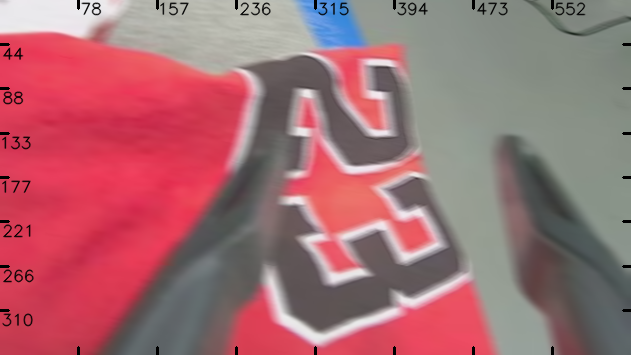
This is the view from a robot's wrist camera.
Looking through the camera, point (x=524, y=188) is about 0.089m away.
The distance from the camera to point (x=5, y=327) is 0.115m.
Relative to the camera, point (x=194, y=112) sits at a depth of 0.144m.
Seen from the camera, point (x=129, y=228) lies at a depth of 0.132m.
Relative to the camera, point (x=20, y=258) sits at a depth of 0.118m.
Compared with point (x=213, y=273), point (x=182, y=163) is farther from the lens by 0.061m.
